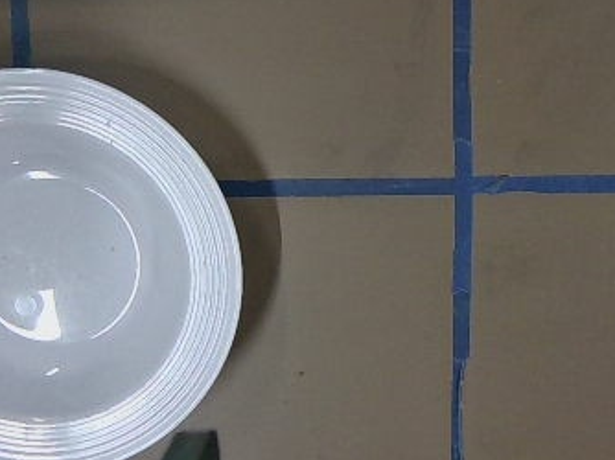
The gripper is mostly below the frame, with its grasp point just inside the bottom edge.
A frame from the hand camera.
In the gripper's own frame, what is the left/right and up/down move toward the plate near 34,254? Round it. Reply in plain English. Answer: You'd move 22 cm to the left and 4 cm down.
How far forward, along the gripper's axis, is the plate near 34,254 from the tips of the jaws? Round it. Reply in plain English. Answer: Looks like 32 cm.
